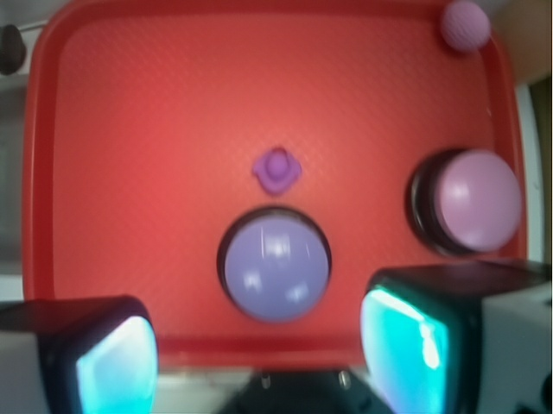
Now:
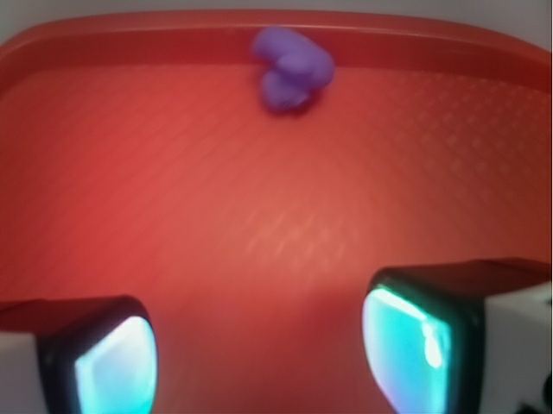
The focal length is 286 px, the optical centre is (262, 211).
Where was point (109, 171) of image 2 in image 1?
[149, 76]
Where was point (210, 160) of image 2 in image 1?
[202, 68]
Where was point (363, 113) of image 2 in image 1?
[281, 40]
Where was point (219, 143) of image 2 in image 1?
[206, 59]
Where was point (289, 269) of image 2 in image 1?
[244, 119]
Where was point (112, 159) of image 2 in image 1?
[150, 69]
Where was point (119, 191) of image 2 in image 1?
[156, 86]
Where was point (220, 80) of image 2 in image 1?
[205, 24]
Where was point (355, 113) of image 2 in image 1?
[277, 40]
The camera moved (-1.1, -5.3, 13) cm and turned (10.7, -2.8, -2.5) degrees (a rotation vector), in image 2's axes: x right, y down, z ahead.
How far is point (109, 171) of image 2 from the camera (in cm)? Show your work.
Same point in image 1: (149, 76)
Lens distortion: small
Without the rotation = (149, 76) rotated by (-10.7, 2.8, 2.5) degrees = (176, 134)
Disparity in x = 176 − 109 = 67 px
Pixels from centre = 176 − 262 = -86 px
Depth = (focal length × move right − pixels from centre × move ahead) / disparity = (286 × (-1.1) − (-86) × 13) / 67 = (-314.6 − (-1118)) / 67 = 803.4 / 67 = 12.0 cm
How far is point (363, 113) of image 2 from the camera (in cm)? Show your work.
Same point in image 1: (281, 40)
Lens distortion: small
Without the rotation = (281, 40) rotated by (-10.7, 2.8, 2.5) degrees = (299, 106)
Disparity in x = 299 − 363 = -64 px
Pixels from centre = 299 − 262 = 37 px
Depth = (focal length × move right − pixels from centre × move ahead) / disparity = (286 × (-1.1) − 37 × 13) / (-64) = (-314.6 − 481) / (-64) = -795.6 / (-64) = 12.4 cm
